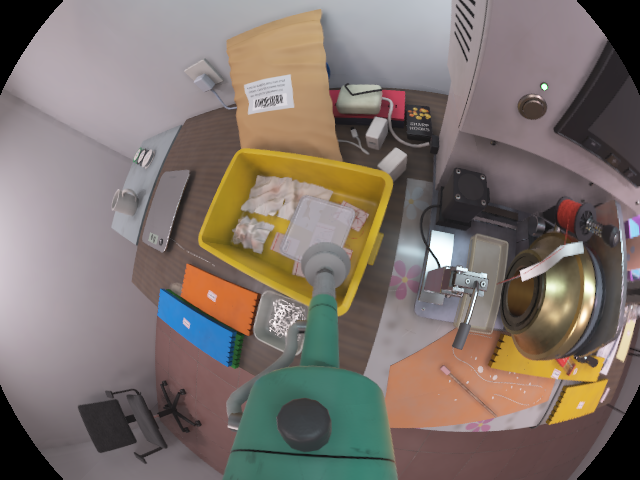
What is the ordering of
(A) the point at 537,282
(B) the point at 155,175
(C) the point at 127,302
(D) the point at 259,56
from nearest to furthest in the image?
(A) the point at 537,282 → (D) the point at 259,56 → (B) the point at 155,175 → (C) the point at 127,302

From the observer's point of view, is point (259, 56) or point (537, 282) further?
point (259, 56)

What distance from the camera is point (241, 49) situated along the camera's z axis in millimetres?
262

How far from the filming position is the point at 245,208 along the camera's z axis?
0.362 metres

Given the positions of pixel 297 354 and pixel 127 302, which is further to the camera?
pixel 127 302

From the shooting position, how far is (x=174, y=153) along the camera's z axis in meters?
0.532

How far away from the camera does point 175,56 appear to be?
0.935 ft

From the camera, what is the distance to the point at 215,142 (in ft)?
1.508

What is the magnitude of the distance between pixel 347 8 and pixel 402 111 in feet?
0.669

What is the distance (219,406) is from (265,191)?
1653 mm

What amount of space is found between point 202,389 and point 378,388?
1.829m

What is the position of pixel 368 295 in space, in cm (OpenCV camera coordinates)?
(6.7, 7.6, 28.0)

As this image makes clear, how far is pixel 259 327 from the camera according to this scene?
0.300m

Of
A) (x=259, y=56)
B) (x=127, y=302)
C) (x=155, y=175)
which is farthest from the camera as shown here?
(x=127, y=302)

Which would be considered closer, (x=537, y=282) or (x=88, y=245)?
(x=537, y=282)

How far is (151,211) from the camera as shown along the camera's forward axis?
0.477 metres

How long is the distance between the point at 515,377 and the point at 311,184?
462 millimetres

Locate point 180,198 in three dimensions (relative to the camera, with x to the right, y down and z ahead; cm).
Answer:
(-34.2, -10.2, 43.4)

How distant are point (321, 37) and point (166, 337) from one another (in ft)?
7.013

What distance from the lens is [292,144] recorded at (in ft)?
1.052

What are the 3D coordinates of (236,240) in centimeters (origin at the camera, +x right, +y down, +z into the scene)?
(-14.5, 0.1, 34.8)

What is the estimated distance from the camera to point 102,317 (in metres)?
0.933

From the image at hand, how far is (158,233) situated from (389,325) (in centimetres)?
56.2
